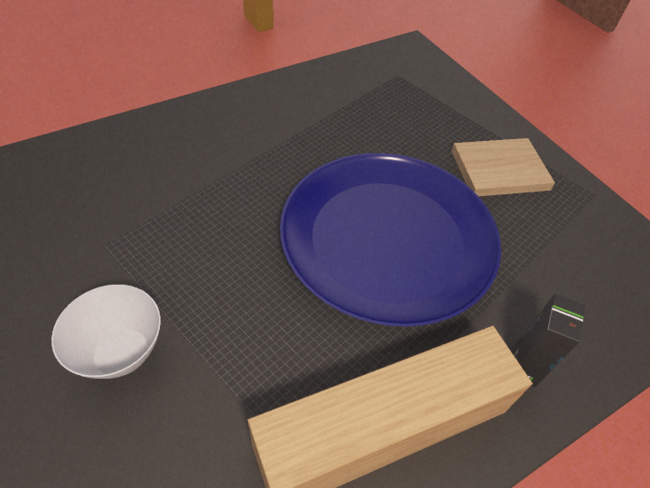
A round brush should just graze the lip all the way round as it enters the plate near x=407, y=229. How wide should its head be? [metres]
0.266 metres.
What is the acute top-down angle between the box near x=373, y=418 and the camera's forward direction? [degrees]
63°.
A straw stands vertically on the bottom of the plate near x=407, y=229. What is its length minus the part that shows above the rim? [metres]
0.019 metres.
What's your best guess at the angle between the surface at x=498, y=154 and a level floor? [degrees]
0°.
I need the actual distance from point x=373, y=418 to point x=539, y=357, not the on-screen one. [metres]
0.186 metres.
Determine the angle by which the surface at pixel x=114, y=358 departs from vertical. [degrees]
90°.
